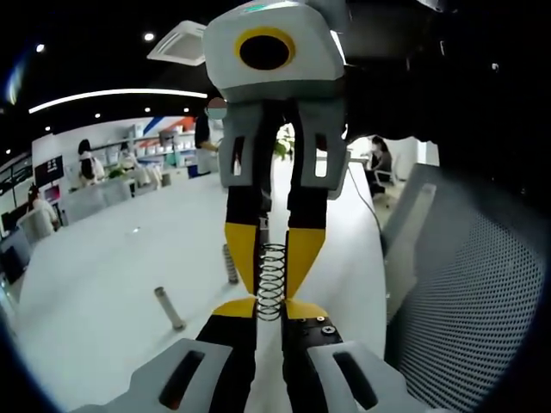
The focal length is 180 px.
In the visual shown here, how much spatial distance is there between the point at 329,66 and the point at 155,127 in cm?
532.2

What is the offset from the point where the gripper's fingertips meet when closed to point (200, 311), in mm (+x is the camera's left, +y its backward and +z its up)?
(90, -68, -59)

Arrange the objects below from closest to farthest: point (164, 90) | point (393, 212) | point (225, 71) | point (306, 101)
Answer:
1. point (225, 71)
2. point (306, 101)
3. point (393, 212)
4. point (164, 90)

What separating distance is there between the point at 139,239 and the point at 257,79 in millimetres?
456

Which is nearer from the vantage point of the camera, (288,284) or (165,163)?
(288,284)

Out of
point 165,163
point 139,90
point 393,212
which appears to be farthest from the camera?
point 165,163

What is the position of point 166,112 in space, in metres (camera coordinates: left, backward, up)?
(2.812, -3.673, 2.691)

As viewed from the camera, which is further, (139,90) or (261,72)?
(139,90)

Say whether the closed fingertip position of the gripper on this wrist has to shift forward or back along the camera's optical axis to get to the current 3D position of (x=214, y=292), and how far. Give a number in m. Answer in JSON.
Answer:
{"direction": "forward", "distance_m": 0.102}

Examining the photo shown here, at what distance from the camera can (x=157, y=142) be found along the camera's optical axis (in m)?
3.83

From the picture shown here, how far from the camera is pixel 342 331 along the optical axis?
15.0 cm

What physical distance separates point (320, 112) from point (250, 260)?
10.0 cm

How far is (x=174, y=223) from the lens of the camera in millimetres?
462

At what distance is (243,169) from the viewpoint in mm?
106

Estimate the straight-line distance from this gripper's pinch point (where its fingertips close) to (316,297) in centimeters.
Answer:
11.0

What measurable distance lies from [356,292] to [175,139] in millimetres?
5074

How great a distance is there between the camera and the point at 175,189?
94.8cm

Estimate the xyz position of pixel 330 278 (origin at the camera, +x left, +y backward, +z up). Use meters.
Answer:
(-0.080, -0.234, -0.090)

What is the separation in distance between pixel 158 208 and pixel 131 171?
2310mm

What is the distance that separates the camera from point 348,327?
0.15 m

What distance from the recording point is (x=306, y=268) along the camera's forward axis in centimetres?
9.9

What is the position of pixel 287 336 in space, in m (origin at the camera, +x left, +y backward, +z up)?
(-0.007, -0.070, -0.057)

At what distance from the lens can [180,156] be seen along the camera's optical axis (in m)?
4.09

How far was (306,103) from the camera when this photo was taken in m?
0.10

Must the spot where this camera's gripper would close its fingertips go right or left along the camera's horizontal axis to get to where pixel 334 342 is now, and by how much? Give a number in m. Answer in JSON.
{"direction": "right", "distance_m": 0.023}

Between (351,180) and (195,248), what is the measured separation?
0.84m

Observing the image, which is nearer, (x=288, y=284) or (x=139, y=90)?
(x=288, y=284)
